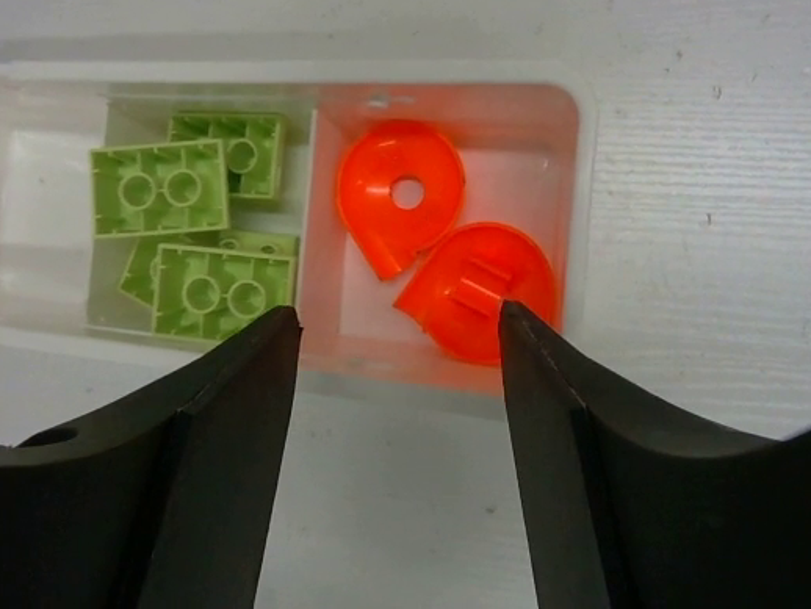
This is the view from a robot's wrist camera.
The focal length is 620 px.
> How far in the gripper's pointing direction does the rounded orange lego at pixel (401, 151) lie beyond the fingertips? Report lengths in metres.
0.083
